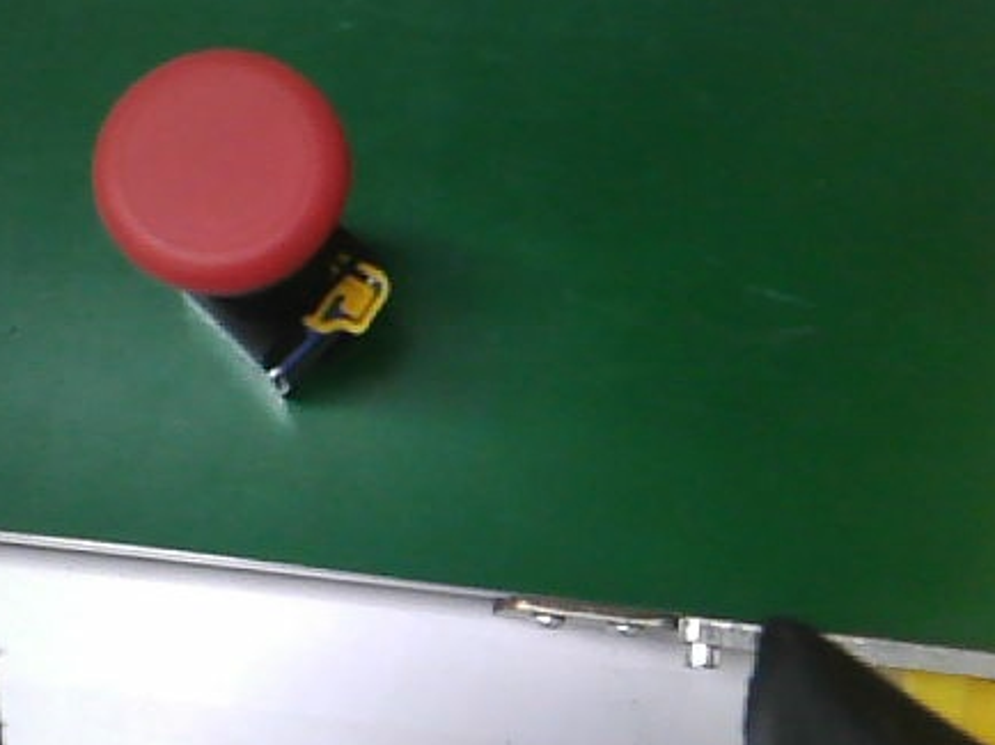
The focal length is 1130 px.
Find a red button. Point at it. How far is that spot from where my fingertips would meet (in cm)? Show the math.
Where the fingertips would meet: at (398, 718), depth ≈ 11.7 cm
Red button: at (221, 173), depth ≈ 16.4 cm
Ahead = object depth − fingertip depth = 16.4 − 11.7 = 4.7 cm
Right of the fingertips ≈ -2.5 cm
Down from the fingertips ≈ -6.6 cm
Straight-line distance = √(ahead² + right² + down²) = √(4.7² + (-2.5)² + (-6.6)²) = 8.5 cm
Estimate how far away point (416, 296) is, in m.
0.238
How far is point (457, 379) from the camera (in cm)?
23.5
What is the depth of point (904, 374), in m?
0.232
